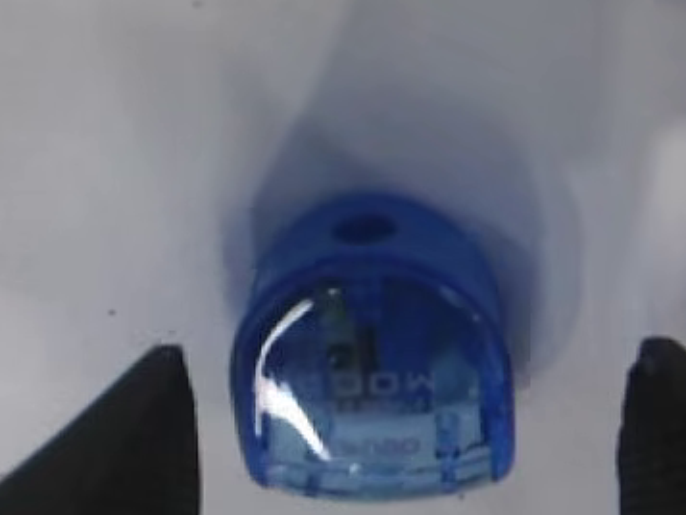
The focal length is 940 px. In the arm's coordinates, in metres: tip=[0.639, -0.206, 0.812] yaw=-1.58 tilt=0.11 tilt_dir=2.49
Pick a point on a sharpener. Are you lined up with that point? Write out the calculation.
Sharpener: at (373, 373)
Where the gripper would land: (401, 369)
Error right in the image ≈ -0.004 m
Error up in the image ≈ 0.002 m
Image right, in the arm's axes = (cos(yaw), sin(yaw)) = (cos(-1.58), sin(-1.58)) = (-0.009, -1.000)
Image up, in the arm's axes = (-sin(yaw), cos(yaw)) = (1.000, -0.009)
Move = error right × image right + error up × image up = -0.004 × (-0.009, -1.000) + 0.002 × (1.000, -0.009) = (0.002, 0.004) m
Goal = tip + move = (0.639, -0.206) + (0.002, 0.004) = (0.641, -0.202) m
Distance to move = √(0.002² + 0.004²) = 0.004 m
Lined up (within 0.02 m)? 0.004 < 0.02, so yes
